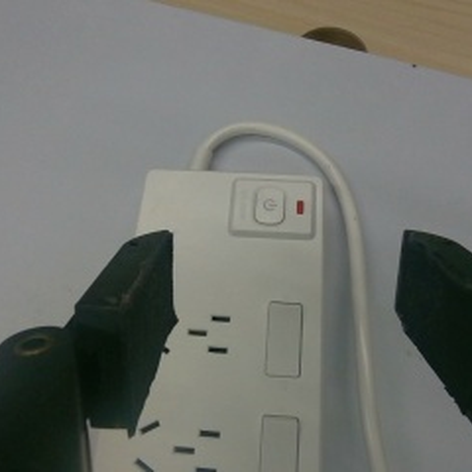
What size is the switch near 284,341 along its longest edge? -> around 1.1 in
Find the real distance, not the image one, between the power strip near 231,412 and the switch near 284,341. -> around 1.3 in
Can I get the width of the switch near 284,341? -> around 0.5 in
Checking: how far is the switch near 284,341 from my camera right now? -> around 6.8 in
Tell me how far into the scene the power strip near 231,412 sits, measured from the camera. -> around 6.5 in
